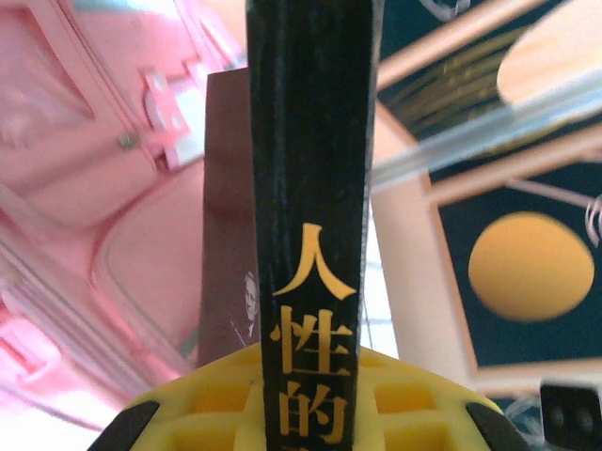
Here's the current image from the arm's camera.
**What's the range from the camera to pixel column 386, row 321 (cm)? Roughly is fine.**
From the lens, pixel column 386, row 321 is about 65 centimeters away.

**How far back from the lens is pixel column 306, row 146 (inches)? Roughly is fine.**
From where the picture was taken, pixel column 306, row 146 is about 2 inches away.

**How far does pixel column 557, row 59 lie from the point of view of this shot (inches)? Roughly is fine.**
In camera coordinates, pixel column 557, row 59 has a depth of 22 inches.

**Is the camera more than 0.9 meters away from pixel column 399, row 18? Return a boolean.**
False

